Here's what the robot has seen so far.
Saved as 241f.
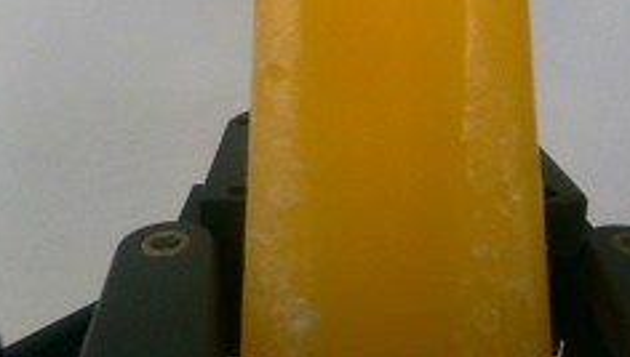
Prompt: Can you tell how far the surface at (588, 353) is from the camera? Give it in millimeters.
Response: 74

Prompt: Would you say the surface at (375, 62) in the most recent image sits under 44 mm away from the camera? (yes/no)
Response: no

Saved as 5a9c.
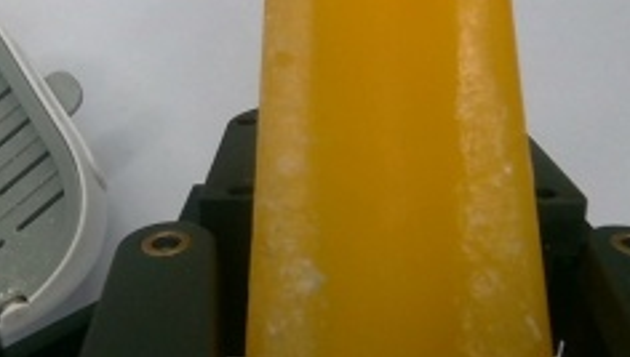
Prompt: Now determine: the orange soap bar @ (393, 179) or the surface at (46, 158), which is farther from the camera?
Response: surface at (46, 158)

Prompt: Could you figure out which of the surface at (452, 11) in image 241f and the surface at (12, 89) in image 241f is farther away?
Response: surface at (12, 89) in image 241f

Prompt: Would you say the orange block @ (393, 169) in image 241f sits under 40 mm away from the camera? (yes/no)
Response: no

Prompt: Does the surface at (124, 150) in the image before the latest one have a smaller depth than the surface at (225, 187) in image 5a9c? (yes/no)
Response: no

